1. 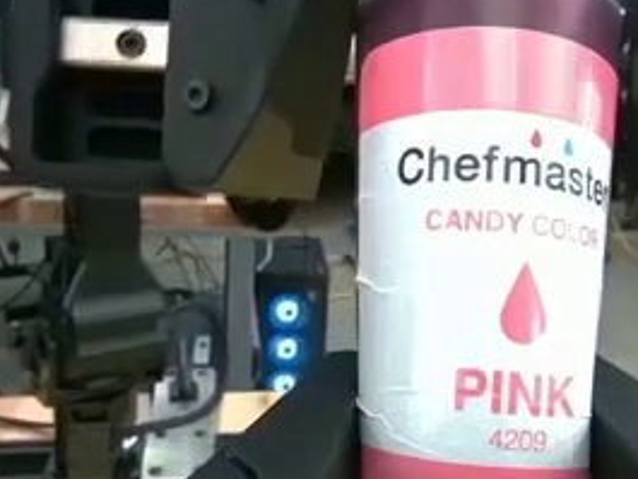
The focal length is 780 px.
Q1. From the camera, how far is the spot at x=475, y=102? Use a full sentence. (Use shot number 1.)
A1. From where the picture was taken, the spot at x=475, y=102 is about 0.081 meters away.

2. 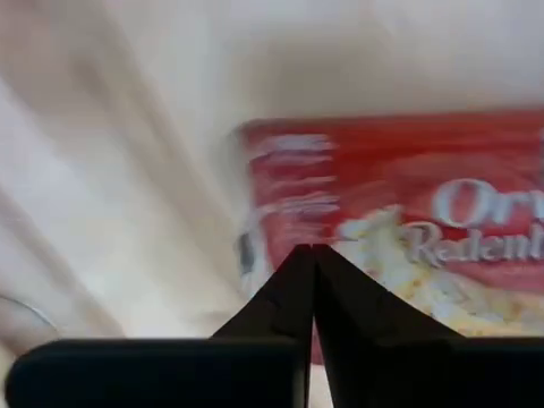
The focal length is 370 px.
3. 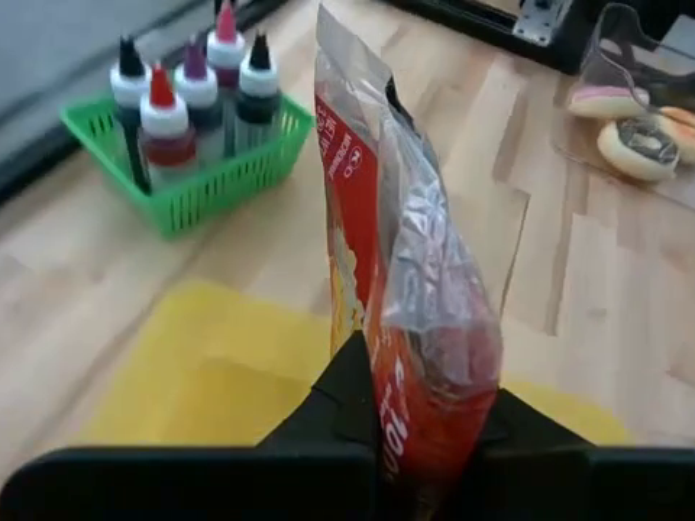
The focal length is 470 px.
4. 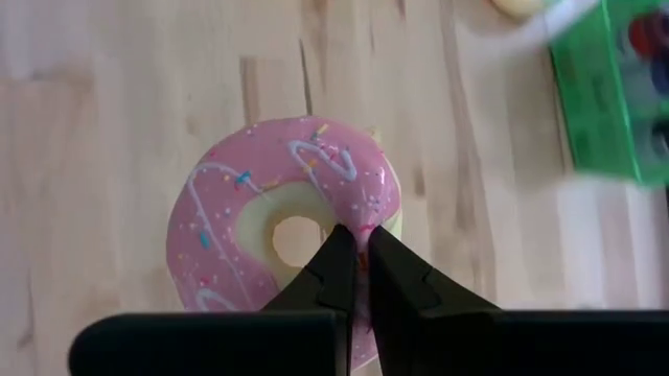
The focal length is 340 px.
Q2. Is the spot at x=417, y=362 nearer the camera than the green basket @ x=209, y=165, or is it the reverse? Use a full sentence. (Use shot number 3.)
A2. Comparing the spot at x=417, y=362 and the green basket @ x=209, y=165, the smaller distance from the camera belongs to the spot at x=417, y=362.

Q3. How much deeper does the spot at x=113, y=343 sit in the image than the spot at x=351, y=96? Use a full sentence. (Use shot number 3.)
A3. The offset in depth of the spot at x=113, y=343 relative to the spot at x=351, y=96 is 0.181 meters.

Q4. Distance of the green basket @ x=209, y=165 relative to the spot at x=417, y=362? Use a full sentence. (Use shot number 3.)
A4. Taking depth into account, the spot at x=417, y=362 and the green basket @ x=209, y=165 are 0.300 meters apart.

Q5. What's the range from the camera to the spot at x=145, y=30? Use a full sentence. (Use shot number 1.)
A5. The distance between the lens and the spot at x=145, y=30 is 0.163 meters.

